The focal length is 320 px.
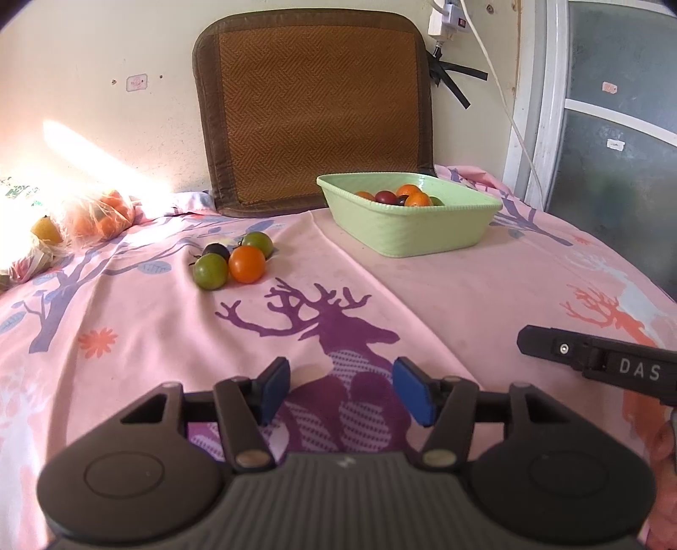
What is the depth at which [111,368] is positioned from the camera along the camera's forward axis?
0.15 m

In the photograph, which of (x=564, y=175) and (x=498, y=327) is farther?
(x=564, y=175)

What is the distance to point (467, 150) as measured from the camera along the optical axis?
1.940ft

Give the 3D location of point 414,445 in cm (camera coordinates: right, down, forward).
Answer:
(3.2, 7.3, 13.4)

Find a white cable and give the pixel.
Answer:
(503, 98)

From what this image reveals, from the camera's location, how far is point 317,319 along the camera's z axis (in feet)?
0.69

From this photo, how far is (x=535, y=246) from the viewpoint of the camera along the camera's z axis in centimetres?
35.2

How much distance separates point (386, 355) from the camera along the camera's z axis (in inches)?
7.23

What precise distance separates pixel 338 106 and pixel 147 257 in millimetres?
358

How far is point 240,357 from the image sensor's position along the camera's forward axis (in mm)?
175

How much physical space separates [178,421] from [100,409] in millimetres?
110

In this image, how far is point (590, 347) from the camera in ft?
0.42

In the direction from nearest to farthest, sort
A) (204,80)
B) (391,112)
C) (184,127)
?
(204,80)
(184,127)
(391,112)

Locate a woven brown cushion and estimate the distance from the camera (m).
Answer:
[313, 106], 0.426 m

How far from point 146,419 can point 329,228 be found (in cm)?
30.1

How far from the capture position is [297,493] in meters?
0.05

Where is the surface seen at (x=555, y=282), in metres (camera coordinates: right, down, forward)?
(0.217, -0.009, 0.275)

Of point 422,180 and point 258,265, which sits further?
point 422,180

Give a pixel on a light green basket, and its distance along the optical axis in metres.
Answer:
(406, 231), 0.271 metres

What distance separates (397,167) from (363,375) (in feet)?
1.50
